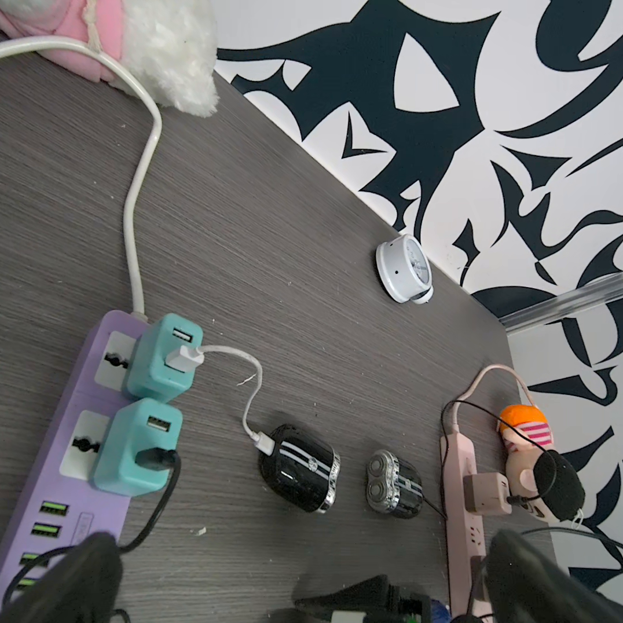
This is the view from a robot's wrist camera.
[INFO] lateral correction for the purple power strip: left
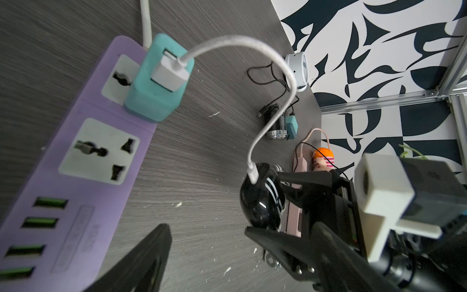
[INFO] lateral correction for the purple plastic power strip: left
